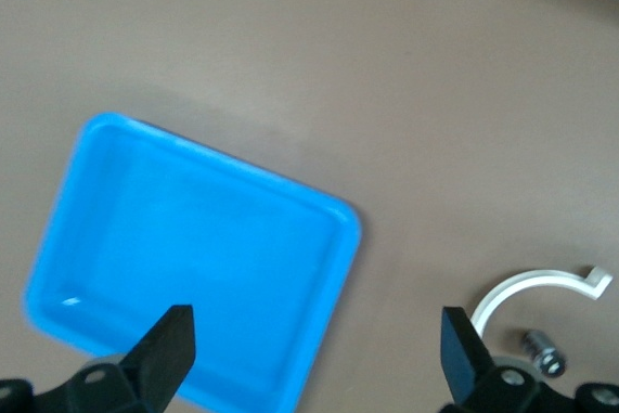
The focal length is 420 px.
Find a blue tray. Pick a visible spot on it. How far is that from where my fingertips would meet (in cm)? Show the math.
Where the fingertips would meet: pixel (317, 329), depth ≈ 16.4 cm
Blue tray: pixel (163, 220), depth ≈ 48.5 cm
Ahead = object depth - fingertip depth = 48.5 - 16.4 = 32.1 cm
Right of the fingertips ≈ -19.9 cm
Down from the fingertips ≈ -0.4 cm
Total distance = √(ahead² + right² + down²) = √(32.1² + (-19.9)² + (-0.4)²) = 37.8 cm
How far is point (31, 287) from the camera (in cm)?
47.9
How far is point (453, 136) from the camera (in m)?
0.45
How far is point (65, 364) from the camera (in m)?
0.50
